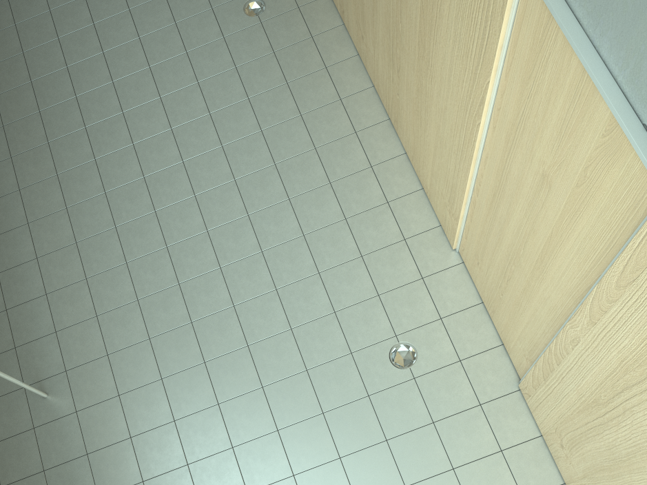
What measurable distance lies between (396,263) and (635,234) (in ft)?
7.07

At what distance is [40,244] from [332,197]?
7.36 ft

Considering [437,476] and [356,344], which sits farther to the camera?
[356,344]

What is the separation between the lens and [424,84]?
3829 millimetres

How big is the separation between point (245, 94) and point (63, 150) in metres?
1.52

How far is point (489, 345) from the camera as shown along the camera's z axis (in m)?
3.85

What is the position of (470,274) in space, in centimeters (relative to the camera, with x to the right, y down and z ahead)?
(100, 22, 409)

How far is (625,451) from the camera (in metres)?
2.53

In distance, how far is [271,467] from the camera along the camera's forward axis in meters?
3.58

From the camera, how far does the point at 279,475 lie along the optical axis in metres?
3.55

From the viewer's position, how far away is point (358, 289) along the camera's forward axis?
4152 millimetres

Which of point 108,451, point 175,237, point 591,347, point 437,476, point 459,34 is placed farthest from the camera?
point 175,237

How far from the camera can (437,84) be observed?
11.9 ft

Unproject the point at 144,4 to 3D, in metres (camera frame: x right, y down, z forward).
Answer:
(-1.51, -1.91, 5.65)

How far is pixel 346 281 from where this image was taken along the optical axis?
4.19 metres

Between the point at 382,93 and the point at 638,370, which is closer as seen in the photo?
the point at 638,370

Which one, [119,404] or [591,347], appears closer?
[591,347]

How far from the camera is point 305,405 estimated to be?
3.77m

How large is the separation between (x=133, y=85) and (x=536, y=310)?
147 inches

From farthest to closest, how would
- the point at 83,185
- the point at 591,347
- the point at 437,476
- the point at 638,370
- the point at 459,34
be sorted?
1. the point at 83,185
2. the point at 437,476
3. the point at 459,34
4. the point at 591,347
5. the point at 638,370

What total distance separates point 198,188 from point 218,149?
1.16 ft

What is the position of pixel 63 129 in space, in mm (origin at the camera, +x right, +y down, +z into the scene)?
(-2087, -869, 5121)

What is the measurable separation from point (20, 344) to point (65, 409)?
64cm
